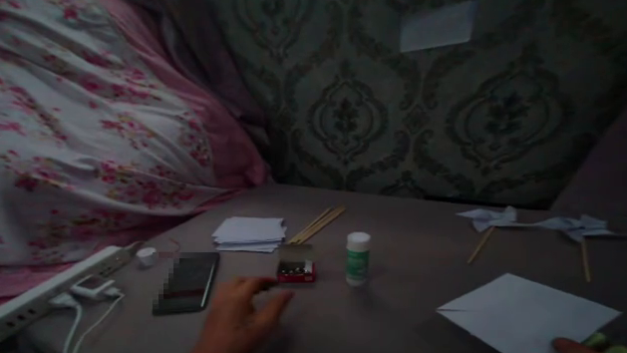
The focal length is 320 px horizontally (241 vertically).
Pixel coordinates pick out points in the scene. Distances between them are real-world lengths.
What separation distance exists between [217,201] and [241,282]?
497 mm

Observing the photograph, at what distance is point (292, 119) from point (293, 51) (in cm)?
19.0

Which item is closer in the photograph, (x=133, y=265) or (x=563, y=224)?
(x=133, y=265)

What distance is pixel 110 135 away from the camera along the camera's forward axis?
0.645 meters

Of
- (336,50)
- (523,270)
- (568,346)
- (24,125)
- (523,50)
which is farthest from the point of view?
(336,50)

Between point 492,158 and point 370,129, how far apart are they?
0.979 ft

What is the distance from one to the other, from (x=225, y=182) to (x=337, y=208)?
0.313 m

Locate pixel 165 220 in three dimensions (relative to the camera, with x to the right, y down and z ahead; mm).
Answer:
(-304, 115, 634)

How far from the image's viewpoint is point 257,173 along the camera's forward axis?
91.5cm

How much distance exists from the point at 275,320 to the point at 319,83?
0.783 metres

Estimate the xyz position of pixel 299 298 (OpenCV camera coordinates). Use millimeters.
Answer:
(-18, 212, 389)

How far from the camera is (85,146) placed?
2.052 feet

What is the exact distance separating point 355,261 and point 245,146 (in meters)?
0.569

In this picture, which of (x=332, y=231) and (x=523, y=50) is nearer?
(x=332, y=231)

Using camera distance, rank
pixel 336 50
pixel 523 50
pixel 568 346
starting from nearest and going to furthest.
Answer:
pixel 568 346
pixel 523 50
pixel 336 50

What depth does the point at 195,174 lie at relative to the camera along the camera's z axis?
2.394 ft

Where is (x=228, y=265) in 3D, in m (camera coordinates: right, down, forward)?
(-0.138, 0.183, 0.481)

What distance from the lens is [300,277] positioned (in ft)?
1.398

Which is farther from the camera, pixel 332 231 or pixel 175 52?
pixel 175 52

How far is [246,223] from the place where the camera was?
24.46 inches

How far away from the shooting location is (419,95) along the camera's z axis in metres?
0.815

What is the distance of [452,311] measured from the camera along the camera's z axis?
0.289 m

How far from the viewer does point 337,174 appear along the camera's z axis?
0.980 metres
